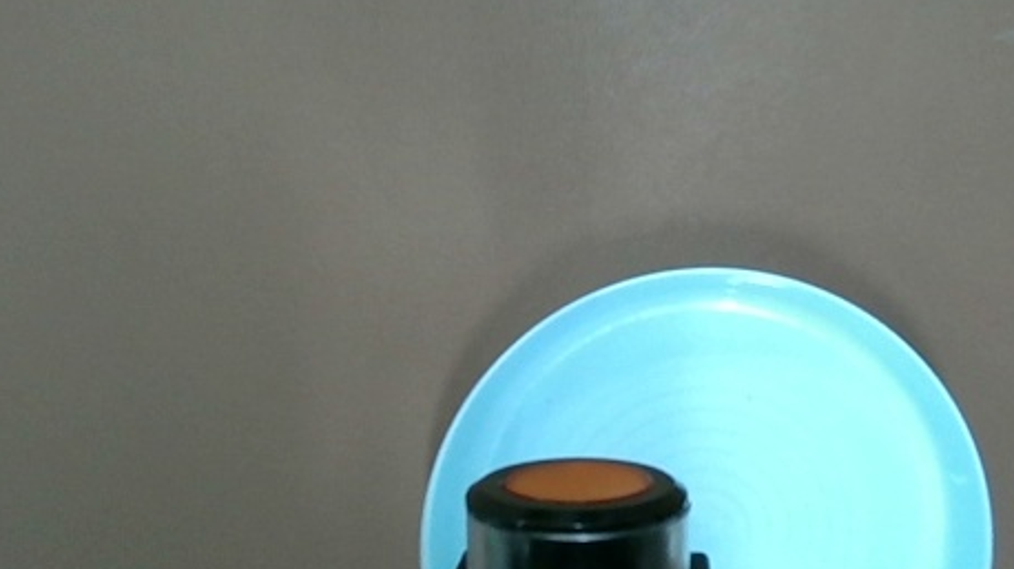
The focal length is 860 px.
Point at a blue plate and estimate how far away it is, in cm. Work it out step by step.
Location: (820, 450)
Edges: (461, 410), (991, 526)
Span in the image = √((991 - 461)² + (526 - 410)²) = 543 px
Actual span ≈ 17.8 cm
Depth = focal length · actual span / span in the image = 860 · 17.8 / 543 = 28.2 cm
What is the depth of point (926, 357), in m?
0.297
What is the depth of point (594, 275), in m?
0.291
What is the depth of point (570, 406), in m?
0.288
